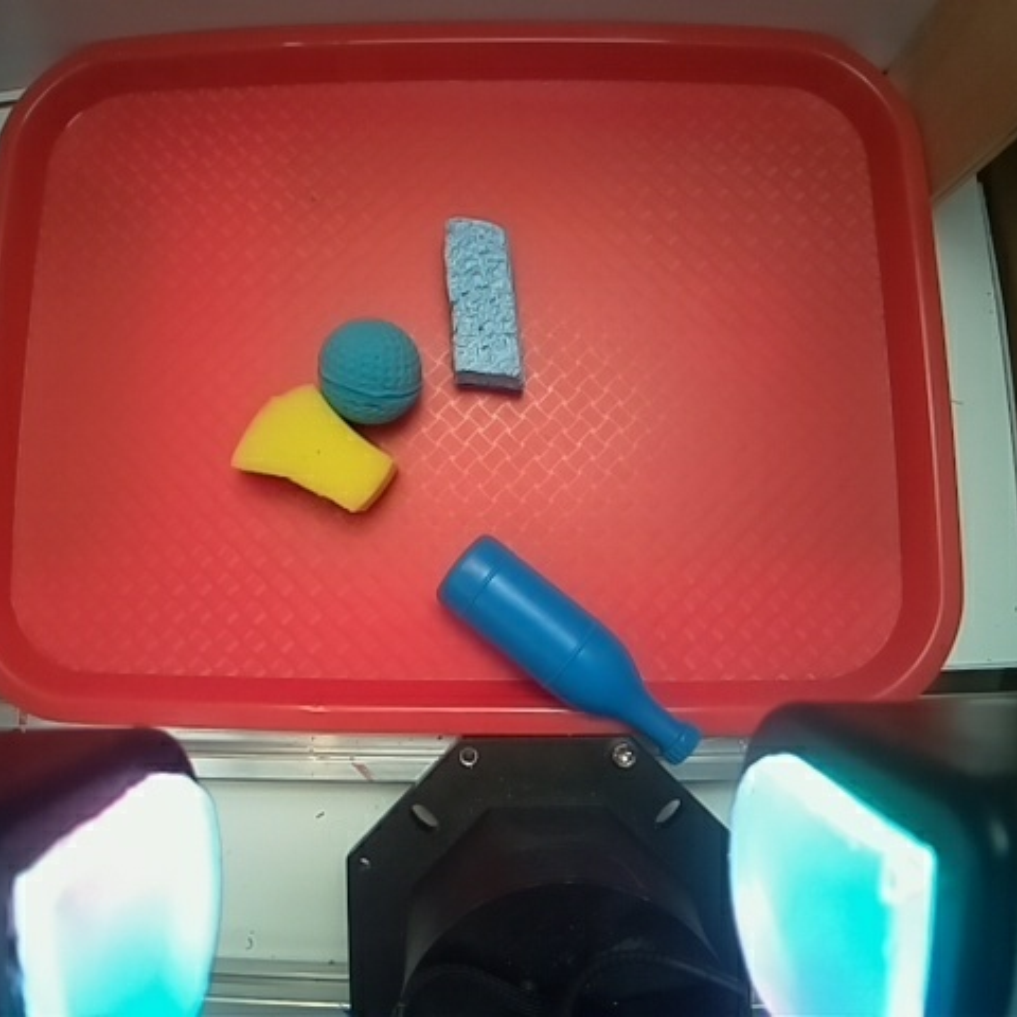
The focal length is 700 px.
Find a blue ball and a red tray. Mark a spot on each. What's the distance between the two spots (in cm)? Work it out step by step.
Blue ball: pixel (371, 371), depth ~ 27.1 cm
Red tray: pixel (439, 54), depth ~ 30.9 cm
Difference in the image plane ~ 15.7 cm
Depth difference = 30.9 - 27.1 = 3.8 cm
Total distance = sqrt(difference in the image plane**2 + depth difference**2) = sqrt(15.7**2 + 3.8**2) = 16.2 cm
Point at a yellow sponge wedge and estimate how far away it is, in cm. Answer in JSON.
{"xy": [310, 450], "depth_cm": 27.1}
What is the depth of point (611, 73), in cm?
31.1
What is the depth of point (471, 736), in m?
0.270
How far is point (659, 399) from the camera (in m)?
0.297
